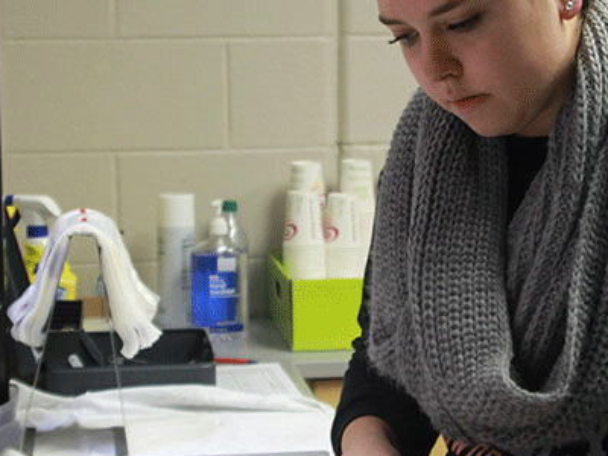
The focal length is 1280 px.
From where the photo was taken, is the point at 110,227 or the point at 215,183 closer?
the point at 110,227

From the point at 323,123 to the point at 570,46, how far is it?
1.59 meters

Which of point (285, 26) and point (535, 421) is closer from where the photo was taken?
point (535, 421)

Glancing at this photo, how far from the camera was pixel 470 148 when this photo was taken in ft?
4.93

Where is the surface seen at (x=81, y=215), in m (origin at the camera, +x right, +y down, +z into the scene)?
(-0.34, -0.02, 1.98)

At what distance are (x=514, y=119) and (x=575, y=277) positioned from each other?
194 millimetres

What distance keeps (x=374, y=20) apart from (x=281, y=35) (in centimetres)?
21

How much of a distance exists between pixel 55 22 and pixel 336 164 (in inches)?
27.8

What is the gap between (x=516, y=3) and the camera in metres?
1.30

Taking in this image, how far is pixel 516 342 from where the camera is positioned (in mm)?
1424

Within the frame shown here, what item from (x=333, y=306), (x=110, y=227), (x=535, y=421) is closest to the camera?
(x=535, y=421)

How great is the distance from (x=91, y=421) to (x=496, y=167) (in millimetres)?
898

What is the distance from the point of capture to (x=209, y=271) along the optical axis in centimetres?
276

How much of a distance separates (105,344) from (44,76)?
0.76m

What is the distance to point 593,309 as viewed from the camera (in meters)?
1.33

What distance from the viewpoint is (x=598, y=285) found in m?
1.33

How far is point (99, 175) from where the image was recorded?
9.44ft

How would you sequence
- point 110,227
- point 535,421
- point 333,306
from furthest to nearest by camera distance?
point 333,306
point 110,227
point 535,421

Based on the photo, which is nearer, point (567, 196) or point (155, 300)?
point (567, 196)

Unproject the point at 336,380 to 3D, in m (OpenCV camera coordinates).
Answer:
(0.07, 0.31, 2.60)

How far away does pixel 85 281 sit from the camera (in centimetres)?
290

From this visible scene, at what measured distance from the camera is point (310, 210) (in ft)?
8.97

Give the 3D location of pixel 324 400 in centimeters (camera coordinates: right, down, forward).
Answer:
(4, 35, 262)
